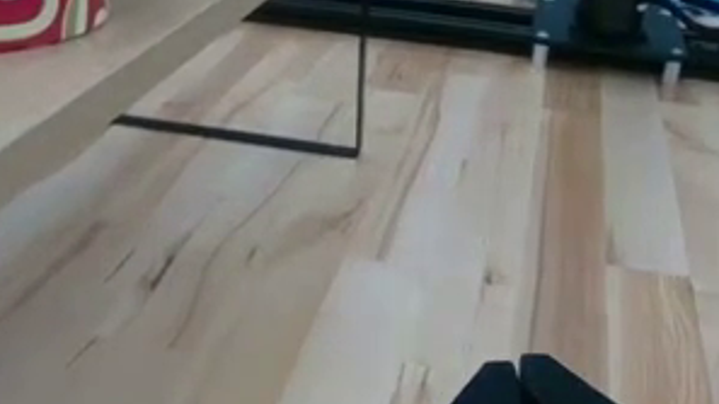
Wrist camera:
What is the distance between the camera and the spot at pixel column 424, row 22, in millimetres? Format: JSON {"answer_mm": 671}
At what distance from the camera does the spot at pixel column 170, row 318 appear, in millimetres? Format: JSON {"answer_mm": 354}
how about the spot at pixel column 328, row 127, is it farther than 200 mm from the camera
Format: JSON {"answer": true}
